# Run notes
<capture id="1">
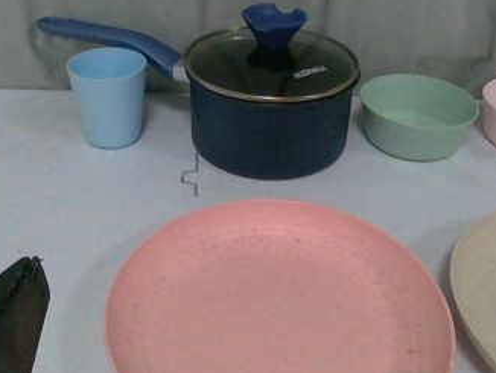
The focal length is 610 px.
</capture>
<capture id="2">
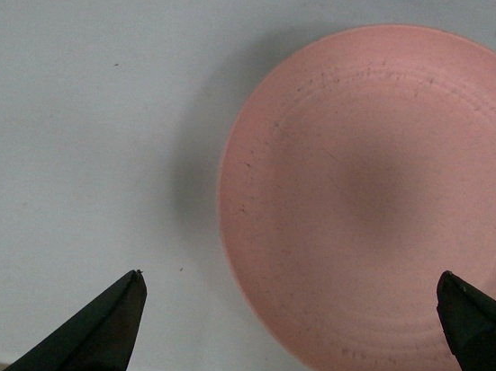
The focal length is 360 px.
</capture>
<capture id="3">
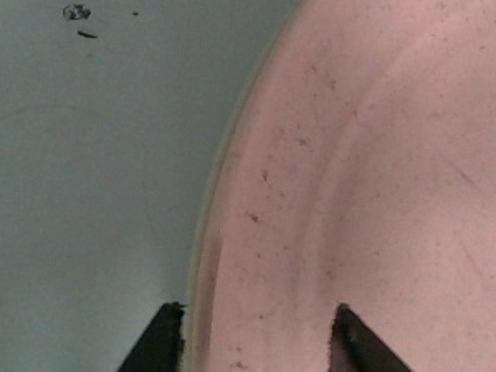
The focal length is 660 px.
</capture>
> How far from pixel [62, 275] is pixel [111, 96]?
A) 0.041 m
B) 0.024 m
A
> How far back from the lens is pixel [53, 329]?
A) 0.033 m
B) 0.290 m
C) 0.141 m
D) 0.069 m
C
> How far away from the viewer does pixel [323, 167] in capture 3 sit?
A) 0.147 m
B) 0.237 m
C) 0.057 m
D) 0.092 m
A
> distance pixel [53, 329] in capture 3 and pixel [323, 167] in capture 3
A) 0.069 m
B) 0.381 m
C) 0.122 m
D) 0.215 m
A
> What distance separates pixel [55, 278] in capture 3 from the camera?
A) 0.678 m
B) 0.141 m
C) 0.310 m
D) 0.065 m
B
